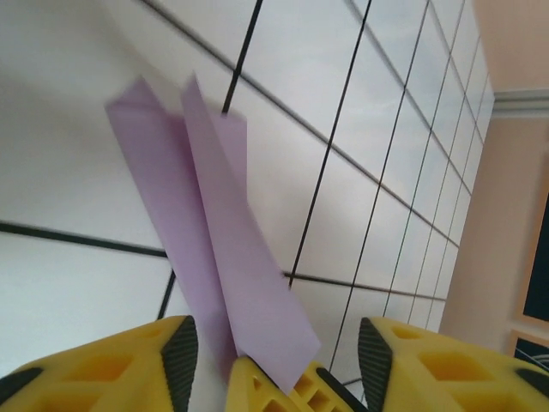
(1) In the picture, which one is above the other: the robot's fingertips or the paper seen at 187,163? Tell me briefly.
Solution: The paper seen at 187,163 appears above the robot's fingertips in the picture.
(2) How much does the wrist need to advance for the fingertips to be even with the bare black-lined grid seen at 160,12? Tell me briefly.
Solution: 9.5 cm.
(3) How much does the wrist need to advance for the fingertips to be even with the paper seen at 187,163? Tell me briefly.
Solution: 8.7 cm.
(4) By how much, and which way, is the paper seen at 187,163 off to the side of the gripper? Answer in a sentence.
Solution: I'd say 4.3 cm to the left.
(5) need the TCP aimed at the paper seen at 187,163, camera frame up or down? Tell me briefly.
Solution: Up from the camera's view.
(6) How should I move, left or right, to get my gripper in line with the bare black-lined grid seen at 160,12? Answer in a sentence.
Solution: I'd say left.
